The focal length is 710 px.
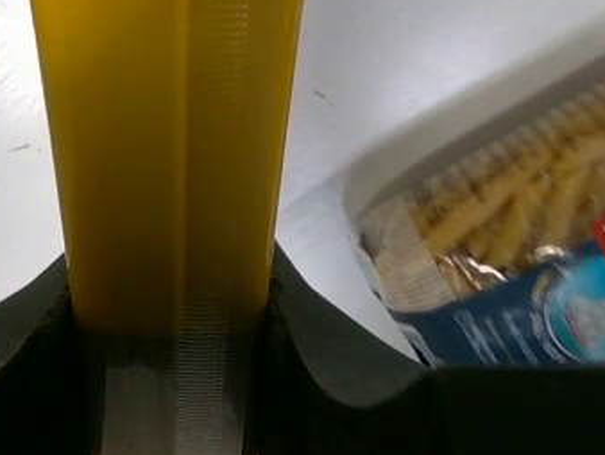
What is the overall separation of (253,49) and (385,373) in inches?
1.57

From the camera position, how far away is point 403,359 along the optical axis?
8.8 cm

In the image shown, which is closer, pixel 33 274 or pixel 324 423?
pixel 324 423

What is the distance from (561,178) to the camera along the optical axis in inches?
11.53

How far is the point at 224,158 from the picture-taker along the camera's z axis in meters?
0.091

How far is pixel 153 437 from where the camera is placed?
0.388ft

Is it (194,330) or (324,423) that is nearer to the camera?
(324,423)

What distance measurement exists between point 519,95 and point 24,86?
9.03 inches

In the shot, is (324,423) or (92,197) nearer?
(324,423)

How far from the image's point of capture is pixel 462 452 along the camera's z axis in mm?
43

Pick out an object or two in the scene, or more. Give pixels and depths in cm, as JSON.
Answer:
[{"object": "pack", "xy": [172, 24], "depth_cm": 7.9}]

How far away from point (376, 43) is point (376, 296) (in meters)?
0.133

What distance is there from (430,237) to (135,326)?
0.698ft

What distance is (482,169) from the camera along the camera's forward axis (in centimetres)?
30.4

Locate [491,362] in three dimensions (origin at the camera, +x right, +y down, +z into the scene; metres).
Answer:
(0.077, 0.055, 0.312)

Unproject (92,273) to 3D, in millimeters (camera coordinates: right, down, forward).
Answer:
(-30, 7, 99)

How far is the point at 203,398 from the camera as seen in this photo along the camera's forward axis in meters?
0.114

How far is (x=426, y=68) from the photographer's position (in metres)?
0.321
